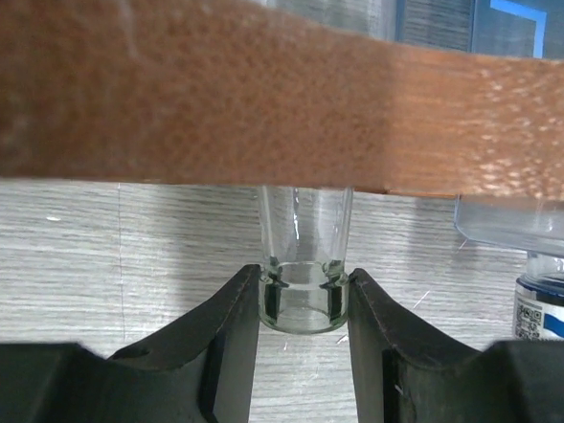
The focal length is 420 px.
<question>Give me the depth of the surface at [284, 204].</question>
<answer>12.8 centimetres</answer>
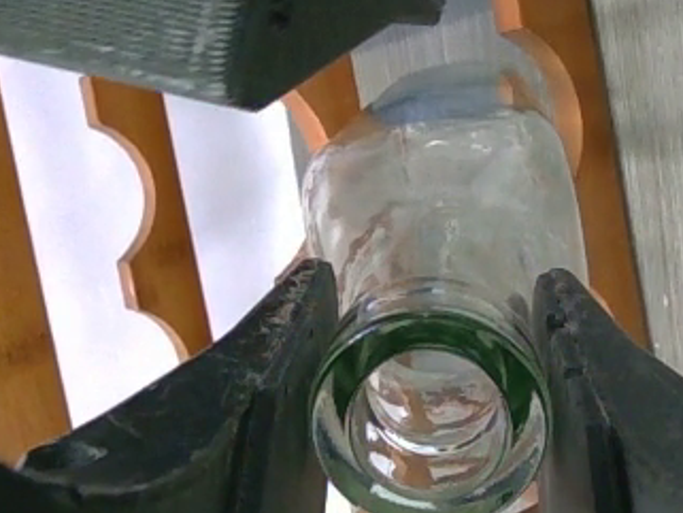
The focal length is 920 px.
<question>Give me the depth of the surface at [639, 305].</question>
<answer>37.1 centimetres</answer>
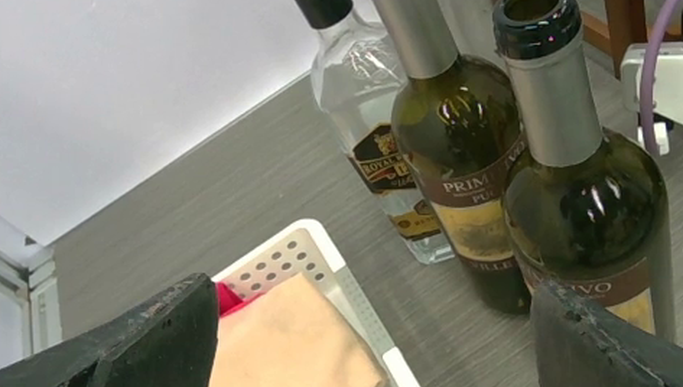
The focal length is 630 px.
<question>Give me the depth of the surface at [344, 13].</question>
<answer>36.0 centimetres</answer>
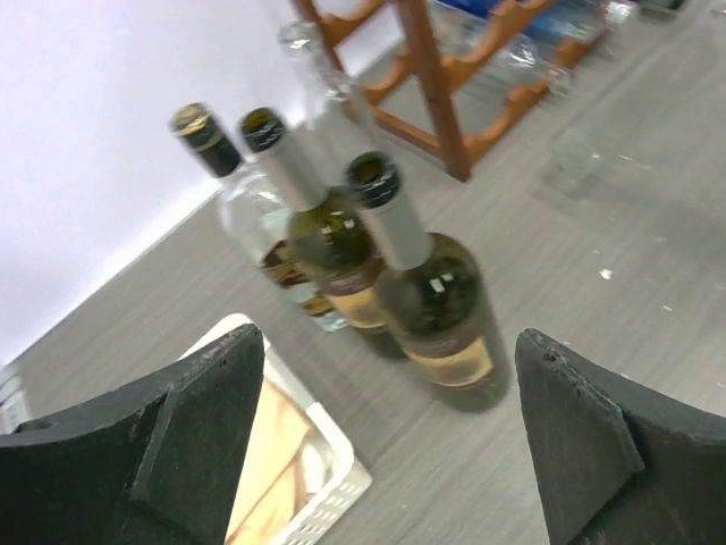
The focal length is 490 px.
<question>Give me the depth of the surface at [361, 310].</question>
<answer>40.2 centimetres</answer>
